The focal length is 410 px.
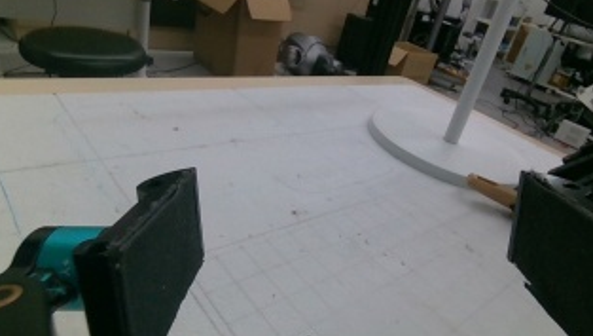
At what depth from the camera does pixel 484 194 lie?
0.407 m

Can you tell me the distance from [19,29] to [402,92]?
202.3 centimetres

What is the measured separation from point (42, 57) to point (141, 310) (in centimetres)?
124.1

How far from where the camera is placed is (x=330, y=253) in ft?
0.953

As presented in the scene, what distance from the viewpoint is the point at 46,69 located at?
110.5 cm

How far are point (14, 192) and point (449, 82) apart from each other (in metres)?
3.738

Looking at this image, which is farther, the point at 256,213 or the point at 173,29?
the point at 173,29

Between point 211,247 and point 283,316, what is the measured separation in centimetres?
6.9

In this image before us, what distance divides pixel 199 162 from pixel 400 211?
0.181 m

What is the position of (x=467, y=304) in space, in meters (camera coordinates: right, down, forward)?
(0.116, 0.093, 0.272)

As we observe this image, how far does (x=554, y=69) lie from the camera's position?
3.608 meters

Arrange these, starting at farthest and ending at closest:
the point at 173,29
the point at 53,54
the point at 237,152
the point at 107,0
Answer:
the point at 173,29 → the point at 107,0 → the point at 53,54 → the point at 237,152

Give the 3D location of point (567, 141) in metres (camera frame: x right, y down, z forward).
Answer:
(2.026, -0.198, 2.963)

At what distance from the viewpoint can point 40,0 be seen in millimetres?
1858

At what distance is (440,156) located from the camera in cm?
46.1

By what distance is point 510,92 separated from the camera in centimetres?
352.0

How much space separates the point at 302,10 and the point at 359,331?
309.9 cm

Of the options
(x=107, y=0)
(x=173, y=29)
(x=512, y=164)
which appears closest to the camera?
(x=512, y=164)

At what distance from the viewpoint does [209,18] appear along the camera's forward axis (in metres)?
2.486

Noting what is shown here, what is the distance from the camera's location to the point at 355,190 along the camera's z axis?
375 millimetres

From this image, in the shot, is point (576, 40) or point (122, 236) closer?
point (122, 236)

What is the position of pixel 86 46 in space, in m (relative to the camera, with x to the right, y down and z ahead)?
(-0.592, -0.342, 1.188)

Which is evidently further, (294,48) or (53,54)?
(294,48)
